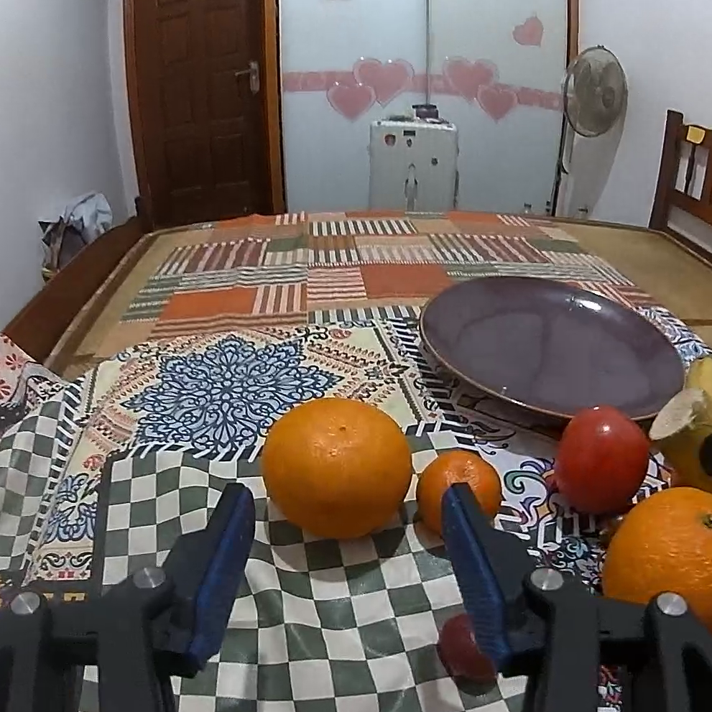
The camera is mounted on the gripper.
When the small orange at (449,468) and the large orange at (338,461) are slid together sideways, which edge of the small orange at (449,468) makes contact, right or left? Left.
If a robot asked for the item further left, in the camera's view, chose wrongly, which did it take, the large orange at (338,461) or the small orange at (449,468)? The small orange.
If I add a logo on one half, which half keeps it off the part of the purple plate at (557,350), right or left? Left.
